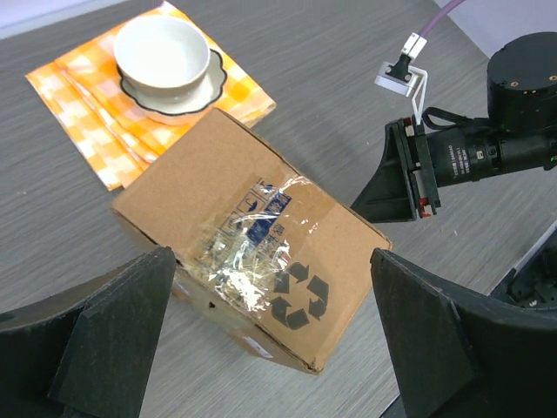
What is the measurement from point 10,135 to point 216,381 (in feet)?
1.313

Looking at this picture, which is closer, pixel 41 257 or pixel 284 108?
pixel 41 257

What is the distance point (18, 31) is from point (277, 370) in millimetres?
585

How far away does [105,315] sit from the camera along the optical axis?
89mm

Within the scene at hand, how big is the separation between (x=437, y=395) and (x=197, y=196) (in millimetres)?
151

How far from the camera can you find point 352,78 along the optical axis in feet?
1.928

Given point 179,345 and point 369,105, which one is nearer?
point 179,345

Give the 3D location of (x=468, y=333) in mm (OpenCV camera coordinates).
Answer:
(42, 27, 75)

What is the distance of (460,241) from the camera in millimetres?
523

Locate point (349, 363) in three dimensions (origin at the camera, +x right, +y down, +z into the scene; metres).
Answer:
(0.088, 0.191, 0.425)

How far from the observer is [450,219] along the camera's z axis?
531 millimetres

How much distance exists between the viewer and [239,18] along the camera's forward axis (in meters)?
0.579

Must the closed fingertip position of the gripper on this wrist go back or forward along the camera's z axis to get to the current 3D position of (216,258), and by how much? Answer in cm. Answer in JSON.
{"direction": "forward", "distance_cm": 3.9}

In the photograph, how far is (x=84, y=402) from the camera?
80 millimetres

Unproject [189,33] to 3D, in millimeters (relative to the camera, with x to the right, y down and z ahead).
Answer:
(-118, -232, 444)

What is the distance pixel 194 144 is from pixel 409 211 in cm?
23.7

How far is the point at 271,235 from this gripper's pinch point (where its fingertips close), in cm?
4.9

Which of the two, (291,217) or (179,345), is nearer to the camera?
(291,217)

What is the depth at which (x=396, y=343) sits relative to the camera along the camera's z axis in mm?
119

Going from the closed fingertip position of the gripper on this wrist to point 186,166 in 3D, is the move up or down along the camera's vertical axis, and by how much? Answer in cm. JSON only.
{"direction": "up", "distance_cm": 4.4}

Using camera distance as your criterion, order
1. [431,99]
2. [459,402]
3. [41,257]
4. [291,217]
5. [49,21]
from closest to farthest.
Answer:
[459,402]
[291,217]
[41,257]
[49,21]
[431,99]

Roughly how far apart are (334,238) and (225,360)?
0.265 metres

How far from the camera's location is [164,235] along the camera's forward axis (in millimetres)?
187

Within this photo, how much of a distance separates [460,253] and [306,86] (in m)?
0.357

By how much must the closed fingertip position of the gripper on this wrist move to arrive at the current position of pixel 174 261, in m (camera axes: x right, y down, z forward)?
(-0.043, 0.004, 0.000)

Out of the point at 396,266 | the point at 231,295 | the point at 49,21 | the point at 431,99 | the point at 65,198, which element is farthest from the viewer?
the point at 431,99

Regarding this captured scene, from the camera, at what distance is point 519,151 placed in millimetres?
295
